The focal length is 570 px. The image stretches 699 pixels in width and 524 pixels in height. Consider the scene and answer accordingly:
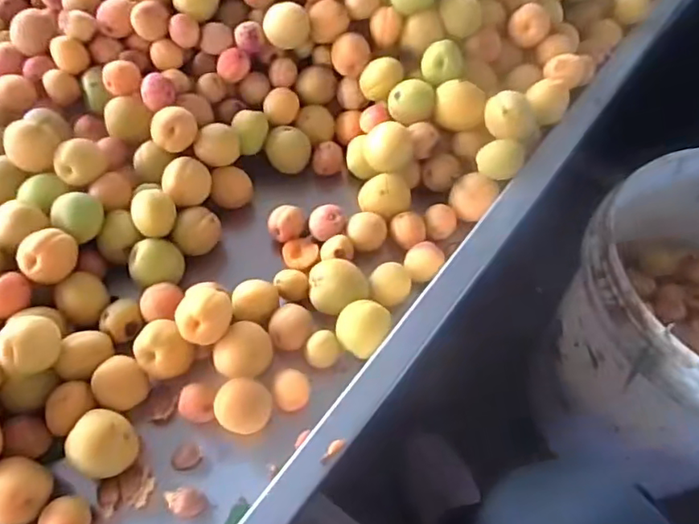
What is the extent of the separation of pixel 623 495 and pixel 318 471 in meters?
0.195

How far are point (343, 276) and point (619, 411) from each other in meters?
0.380

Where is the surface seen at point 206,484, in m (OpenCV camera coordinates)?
(-0.107, 0.166, 0.421)

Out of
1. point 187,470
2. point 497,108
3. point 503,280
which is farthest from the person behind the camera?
point 503,280

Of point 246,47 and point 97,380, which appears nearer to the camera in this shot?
point 97,380

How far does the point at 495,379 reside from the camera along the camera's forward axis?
933 millimetres

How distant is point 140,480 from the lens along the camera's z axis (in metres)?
0.411

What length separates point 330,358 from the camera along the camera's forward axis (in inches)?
18.03

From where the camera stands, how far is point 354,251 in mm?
521

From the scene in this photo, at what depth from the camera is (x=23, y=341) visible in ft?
1.299

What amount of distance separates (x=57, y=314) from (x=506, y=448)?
0.714 metres

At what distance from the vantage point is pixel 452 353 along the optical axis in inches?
35.99

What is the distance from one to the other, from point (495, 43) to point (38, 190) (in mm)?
463

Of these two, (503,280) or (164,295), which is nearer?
(164,295)

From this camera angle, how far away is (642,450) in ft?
2.190

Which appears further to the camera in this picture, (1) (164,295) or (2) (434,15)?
(2) (434,15)

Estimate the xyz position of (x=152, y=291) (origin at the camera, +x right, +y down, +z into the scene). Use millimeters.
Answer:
(-166, 25, 470)

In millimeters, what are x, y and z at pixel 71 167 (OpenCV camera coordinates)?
(-247, -84, 494)

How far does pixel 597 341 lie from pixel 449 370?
32.0cm

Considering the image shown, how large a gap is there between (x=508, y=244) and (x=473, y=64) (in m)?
0.436

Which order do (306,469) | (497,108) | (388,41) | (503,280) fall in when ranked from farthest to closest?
(503,280) → (388,41) → (497,108) → (306,469)

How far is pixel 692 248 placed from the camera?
74.6cm

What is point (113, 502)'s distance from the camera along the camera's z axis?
1.316 ft
